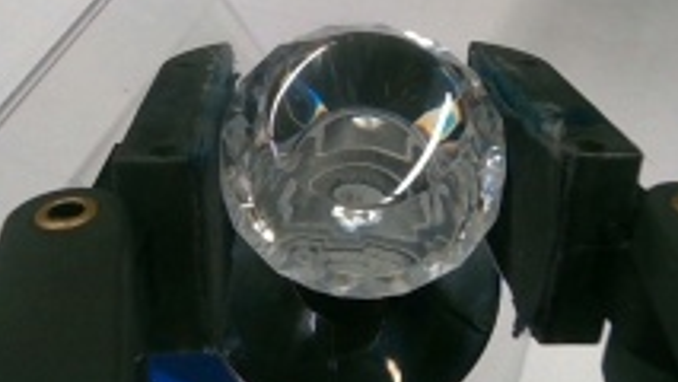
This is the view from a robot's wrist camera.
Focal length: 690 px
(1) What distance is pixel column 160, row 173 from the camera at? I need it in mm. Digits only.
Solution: 78
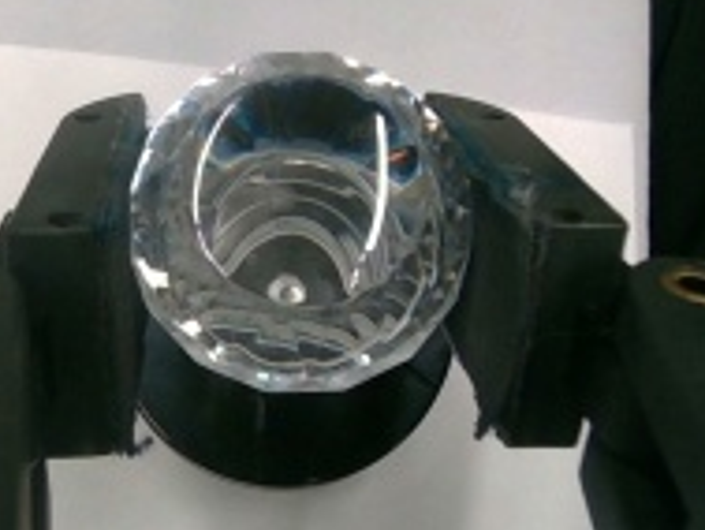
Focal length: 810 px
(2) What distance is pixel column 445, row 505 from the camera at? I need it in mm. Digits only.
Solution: 145
